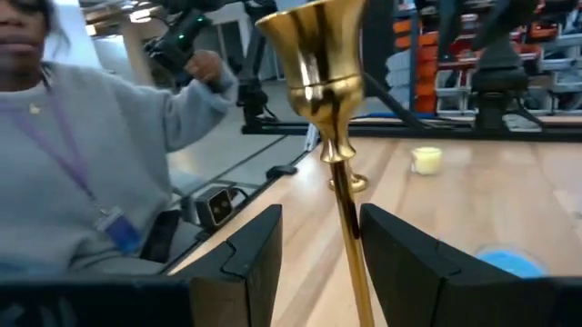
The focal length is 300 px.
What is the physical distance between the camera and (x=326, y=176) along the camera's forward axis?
55.9 centimetres

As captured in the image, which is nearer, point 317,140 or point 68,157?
point 68,157

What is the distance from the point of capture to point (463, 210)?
0.40 m

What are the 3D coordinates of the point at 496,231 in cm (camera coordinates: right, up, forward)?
(24.5, -7.9, 34.9)

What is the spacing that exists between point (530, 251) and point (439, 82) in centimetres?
220.0

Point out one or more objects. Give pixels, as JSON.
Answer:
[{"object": "person", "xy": [82, 153]}, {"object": "brass candlestick", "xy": [329, 117]}]

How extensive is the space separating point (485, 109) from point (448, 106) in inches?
69.97

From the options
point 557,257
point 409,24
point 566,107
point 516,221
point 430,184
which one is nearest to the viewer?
point 557,257

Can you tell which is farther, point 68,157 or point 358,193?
point 68,157

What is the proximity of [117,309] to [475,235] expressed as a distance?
39.8 cm

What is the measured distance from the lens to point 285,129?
0.86 m

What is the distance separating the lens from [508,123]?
60.7 cm

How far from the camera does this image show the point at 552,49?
1785 mm

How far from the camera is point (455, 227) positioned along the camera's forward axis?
0.37 m

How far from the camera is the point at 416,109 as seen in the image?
2828 mm

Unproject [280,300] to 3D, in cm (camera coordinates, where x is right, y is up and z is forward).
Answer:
(-1.1, -13.6, 29.7)

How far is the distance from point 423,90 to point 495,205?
2.60 metres

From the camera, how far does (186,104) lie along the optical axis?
0.70 metres
